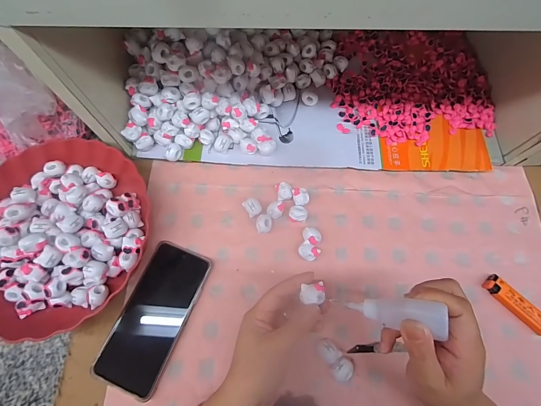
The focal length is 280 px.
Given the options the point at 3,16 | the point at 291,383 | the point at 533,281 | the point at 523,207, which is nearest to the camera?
the point at 3,16

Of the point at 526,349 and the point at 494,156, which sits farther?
the point at 494,156

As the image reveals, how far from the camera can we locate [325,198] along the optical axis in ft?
1.298

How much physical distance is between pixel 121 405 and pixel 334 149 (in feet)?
1.353

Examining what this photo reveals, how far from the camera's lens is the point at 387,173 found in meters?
0.409

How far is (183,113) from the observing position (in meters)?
0.369

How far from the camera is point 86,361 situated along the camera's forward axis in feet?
1.044

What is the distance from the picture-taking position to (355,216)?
15.32 inches

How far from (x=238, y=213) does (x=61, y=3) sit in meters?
0.270

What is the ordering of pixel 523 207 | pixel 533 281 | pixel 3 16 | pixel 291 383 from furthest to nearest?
pixel 523 207
pixel 533 281
pixel 291 383
pixel 3 16

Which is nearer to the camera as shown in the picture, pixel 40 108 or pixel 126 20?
pixel 126 20

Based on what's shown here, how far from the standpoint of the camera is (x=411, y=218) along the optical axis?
1.273 feet

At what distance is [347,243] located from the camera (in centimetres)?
37.5

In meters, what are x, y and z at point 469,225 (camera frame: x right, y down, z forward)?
(0.271, 0.030, 0.377)

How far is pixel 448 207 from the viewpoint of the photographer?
0.387 m

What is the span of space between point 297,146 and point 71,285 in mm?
348

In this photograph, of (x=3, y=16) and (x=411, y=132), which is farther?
(x=411, y=132)

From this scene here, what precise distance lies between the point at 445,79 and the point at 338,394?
0.477 meters

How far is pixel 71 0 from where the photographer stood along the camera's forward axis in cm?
19.1

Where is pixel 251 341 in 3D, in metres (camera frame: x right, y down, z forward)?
(-0.019, 0.133, 0.268)

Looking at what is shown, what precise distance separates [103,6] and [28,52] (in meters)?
0.089

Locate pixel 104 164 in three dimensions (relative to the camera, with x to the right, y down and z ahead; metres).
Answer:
(-0.239, -0.056, 0.394)

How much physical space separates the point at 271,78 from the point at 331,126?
11.8 cm
